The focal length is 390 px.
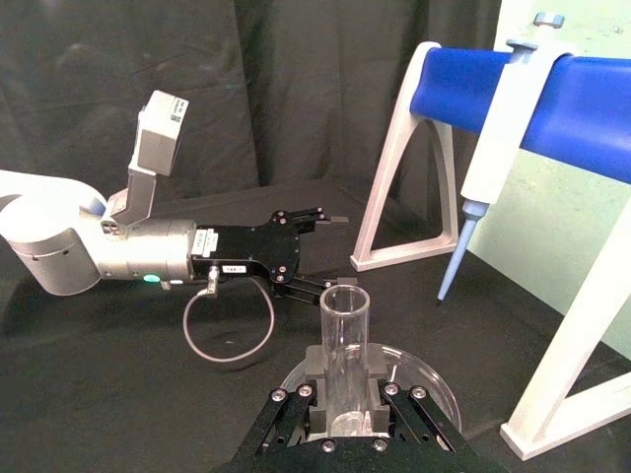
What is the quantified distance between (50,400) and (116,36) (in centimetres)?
53.0

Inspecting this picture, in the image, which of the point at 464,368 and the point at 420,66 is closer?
the point at 464,368

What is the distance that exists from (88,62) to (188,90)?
154mm

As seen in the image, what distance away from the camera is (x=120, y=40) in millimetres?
604

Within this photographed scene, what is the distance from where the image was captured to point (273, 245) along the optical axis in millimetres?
362

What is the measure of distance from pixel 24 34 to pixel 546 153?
703 millimetres

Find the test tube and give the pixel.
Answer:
(345, 330)

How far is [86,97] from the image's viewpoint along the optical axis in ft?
2.059

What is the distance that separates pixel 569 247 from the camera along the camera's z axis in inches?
29.04

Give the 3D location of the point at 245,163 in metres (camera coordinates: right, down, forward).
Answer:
(-0.136, -0.147, 0.768)

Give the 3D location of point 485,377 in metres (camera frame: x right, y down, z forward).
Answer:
(0.163, 0.135, 0.369)

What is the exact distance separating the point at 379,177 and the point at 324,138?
355mm

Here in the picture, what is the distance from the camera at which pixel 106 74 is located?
62.1cm

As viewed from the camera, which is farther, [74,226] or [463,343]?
[463,343]

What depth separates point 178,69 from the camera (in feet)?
2.130

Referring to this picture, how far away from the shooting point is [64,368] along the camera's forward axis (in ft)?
1.258

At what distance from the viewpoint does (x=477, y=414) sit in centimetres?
33.7

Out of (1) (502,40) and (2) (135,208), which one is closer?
(2) (135,208)
